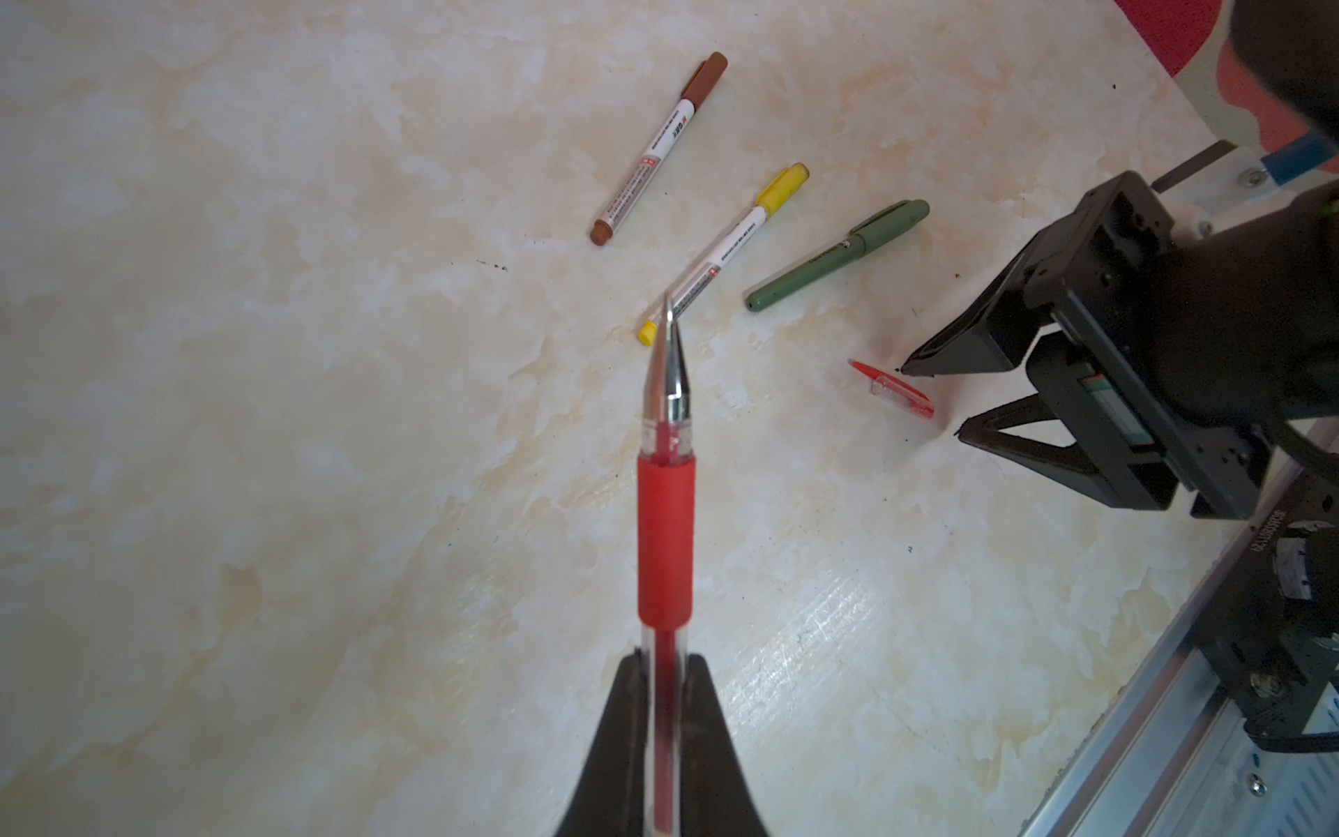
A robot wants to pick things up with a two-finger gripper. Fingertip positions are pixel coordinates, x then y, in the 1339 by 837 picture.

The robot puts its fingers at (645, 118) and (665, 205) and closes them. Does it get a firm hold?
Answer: No

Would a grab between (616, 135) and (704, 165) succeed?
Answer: Yes

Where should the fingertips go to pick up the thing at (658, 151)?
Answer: [[638, 132], [687, 165]]

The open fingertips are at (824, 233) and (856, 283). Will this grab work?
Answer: Yes

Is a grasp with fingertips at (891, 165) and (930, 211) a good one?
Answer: No

